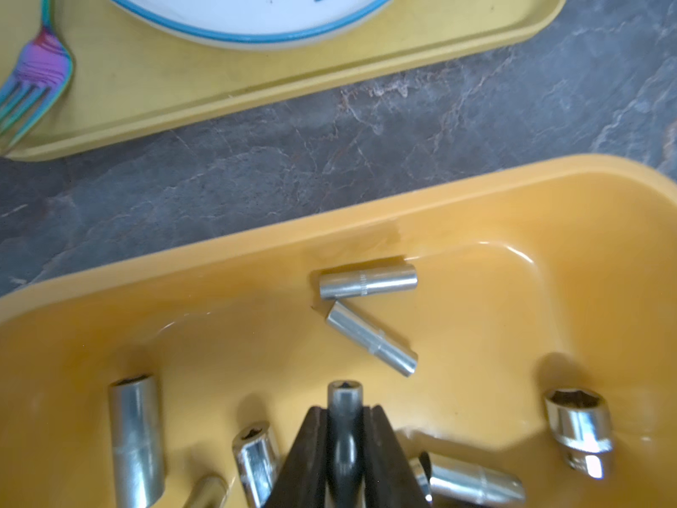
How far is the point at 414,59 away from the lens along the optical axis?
0.141m

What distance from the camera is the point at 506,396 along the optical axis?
0.467 ft

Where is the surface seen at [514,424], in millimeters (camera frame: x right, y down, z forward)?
(90, 81, 142)

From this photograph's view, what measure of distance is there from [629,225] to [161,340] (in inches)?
7.69

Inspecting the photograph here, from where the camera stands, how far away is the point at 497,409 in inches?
5.57

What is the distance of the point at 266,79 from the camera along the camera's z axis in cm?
14.3

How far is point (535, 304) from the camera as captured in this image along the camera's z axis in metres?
0.147

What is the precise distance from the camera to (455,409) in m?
0.140

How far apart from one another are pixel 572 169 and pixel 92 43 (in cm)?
20.7

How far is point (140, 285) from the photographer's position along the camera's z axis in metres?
0.076

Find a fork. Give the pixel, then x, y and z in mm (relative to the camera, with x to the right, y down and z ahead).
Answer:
(25, 89), at (-141, -69, 131)

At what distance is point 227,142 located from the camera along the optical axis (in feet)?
0.473

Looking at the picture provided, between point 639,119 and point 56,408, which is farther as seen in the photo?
point 639,119

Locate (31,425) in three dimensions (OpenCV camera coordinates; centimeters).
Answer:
(-10.3, 5.4, 9.6)

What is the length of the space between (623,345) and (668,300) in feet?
0.096

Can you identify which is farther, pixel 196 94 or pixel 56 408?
pixel 196 94

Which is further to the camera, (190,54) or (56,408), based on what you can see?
(190,54)

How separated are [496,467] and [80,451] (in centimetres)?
18.4
